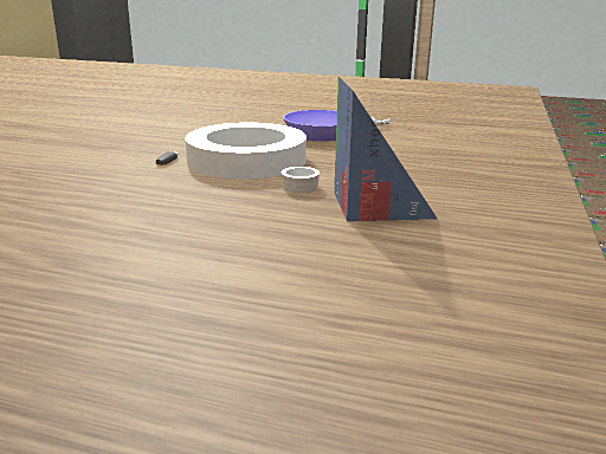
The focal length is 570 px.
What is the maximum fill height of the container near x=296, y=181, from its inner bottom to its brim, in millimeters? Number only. 10
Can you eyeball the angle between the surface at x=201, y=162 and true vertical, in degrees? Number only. 0
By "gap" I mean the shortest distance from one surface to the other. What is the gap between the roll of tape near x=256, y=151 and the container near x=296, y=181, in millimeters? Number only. 20
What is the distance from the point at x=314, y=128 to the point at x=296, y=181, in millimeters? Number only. 155
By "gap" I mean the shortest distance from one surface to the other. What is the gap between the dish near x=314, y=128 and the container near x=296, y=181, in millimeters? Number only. 123
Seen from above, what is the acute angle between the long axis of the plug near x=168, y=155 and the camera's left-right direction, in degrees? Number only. 74
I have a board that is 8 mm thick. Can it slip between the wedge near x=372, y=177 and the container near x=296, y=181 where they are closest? yes
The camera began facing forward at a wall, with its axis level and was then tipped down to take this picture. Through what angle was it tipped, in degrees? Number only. 23
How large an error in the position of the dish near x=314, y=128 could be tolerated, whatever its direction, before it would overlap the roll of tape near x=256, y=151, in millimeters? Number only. 27
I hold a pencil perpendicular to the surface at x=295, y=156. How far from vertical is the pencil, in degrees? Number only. 90
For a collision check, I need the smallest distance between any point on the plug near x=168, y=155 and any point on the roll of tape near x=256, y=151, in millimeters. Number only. 10
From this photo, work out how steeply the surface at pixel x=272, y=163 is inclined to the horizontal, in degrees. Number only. 90
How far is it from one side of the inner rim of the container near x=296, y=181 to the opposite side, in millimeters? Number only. 24
